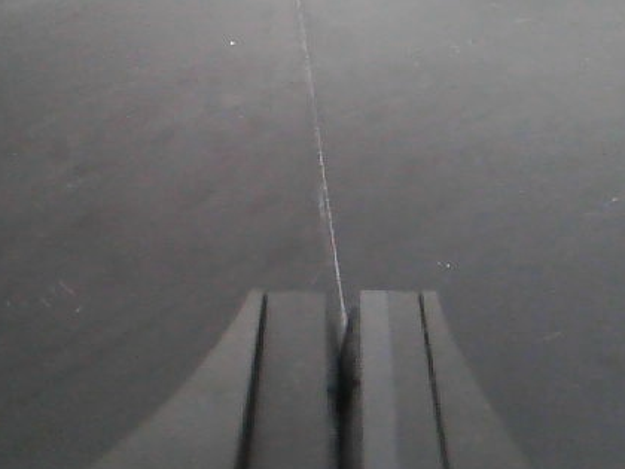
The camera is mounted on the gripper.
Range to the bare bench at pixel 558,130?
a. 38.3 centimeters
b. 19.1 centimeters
a. 38.3 centimeters
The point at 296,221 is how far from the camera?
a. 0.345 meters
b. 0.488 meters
a. 0.345 meters
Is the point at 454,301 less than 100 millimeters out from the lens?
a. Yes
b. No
b. No
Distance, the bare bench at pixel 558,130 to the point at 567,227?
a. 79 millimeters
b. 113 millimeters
a. 79 millimeters
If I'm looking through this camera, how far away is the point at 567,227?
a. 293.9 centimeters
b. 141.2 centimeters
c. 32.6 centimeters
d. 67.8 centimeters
c. 32.6 centimeters
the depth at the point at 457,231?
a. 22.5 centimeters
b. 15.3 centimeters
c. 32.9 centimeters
c. 32.9 centimeters
